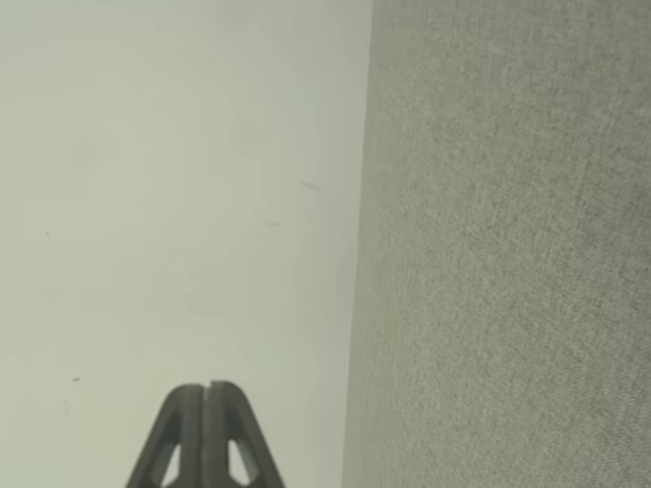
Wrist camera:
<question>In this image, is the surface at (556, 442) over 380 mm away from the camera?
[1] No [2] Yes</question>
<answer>[1]</answer>
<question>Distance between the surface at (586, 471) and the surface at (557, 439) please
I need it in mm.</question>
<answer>16 mm</answer>
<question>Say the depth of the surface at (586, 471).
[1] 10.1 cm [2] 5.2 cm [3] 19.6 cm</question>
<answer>[3]</answer>
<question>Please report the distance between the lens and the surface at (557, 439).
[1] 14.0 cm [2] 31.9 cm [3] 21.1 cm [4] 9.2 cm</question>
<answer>[3]</answer>
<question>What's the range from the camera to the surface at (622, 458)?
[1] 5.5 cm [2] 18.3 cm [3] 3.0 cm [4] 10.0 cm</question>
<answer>[2]</answer>
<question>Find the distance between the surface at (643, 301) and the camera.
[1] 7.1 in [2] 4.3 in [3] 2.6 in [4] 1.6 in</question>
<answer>[1]</answer>
